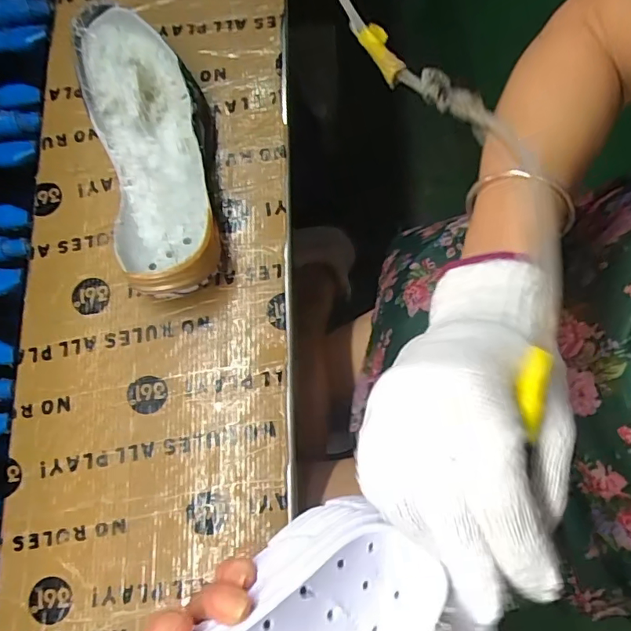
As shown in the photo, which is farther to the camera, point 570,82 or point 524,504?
point 570,82

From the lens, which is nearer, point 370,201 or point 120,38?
point 120,38

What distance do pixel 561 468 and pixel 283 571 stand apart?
0.129 metres

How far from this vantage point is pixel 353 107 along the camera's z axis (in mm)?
971

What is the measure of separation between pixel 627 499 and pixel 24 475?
18.24 inches

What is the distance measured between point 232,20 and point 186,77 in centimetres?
11.0

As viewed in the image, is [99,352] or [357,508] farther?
[99,352]

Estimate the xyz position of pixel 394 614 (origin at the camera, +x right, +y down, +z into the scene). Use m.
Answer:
(0.041, 0.154, 0.248)

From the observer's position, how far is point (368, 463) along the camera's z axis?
0.218 m

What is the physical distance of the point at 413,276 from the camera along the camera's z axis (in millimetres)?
511

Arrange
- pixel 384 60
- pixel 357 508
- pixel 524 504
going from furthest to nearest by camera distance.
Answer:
pixel 384 60 > pixel 357 508 > pixel 524 504

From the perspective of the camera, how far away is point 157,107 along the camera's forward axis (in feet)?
1.492

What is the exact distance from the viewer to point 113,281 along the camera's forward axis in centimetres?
44.0

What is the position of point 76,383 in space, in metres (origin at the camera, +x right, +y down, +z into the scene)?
(-0.200, 0.058, 0.415)

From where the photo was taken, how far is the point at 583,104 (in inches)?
11.20

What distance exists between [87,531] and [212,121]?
1.178 ft

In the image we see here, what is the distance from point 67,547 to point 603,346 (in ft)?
1.400

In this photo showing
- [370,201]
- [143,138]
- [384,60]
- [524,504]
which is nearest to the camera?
[524,504]

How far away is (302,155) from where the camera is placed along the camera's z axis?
1064 mm

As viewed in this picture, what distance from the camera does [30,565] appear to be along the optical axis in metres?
0.374

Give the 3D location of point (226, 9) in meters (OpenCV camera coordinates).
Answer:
(-0.089, -0.301, 0.519)

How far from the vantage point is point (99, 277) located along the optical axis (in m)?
0.444

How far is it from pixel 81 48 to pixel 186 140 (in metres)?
0.117
